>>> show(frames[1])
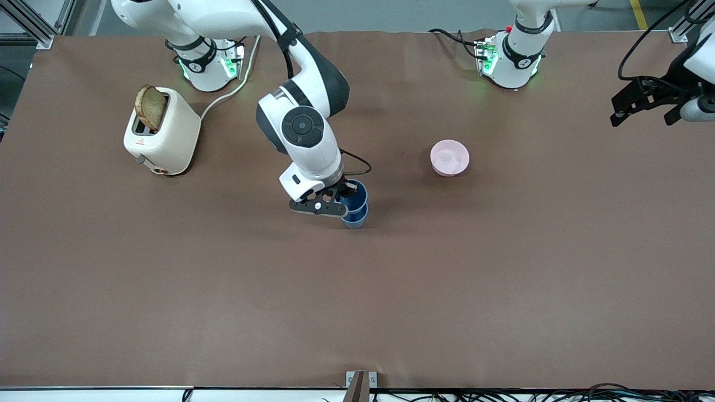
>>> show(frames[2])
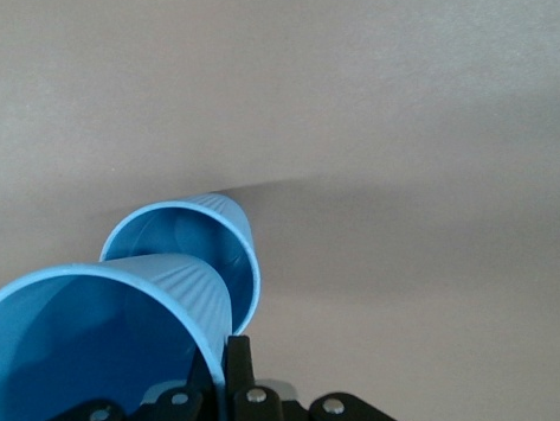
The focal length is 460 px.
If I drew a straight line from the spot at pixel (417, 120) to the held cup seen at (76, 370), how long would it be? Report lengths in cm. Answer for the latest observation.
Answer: around 25.4 centimeters
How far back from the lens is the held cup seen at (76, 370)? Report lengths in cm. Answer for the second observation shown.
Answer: around 18.0 centimeters
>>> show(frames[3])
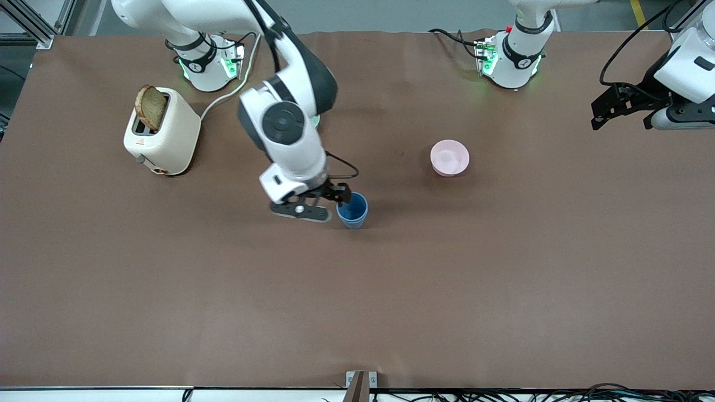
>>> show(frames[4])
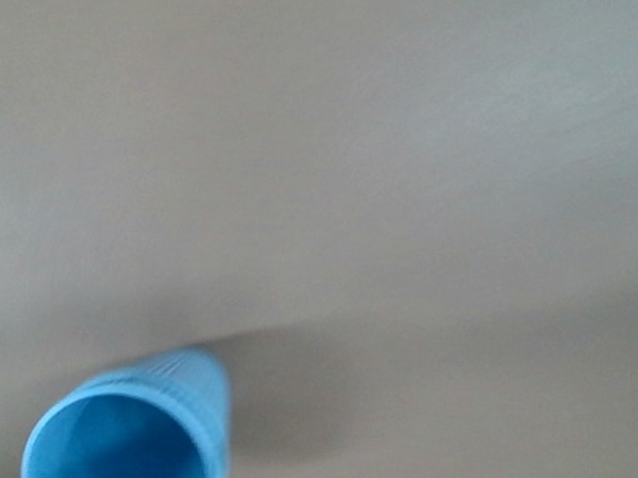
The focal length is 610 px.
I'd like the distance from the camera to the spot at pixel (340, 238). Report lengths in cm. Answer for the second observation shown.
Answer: around 33.5 centimeters
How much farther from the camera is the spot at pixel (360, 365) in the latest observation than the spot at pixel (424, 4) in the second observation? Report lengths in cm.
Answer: 7.5 centimeters
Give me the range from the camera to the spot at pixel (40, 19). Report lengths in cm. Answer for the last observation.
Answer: around 35.9 centimeters
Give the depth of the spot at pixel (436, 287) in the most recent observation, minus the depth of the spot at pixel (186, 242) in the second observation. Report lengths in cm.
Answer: 5.3 centimeters
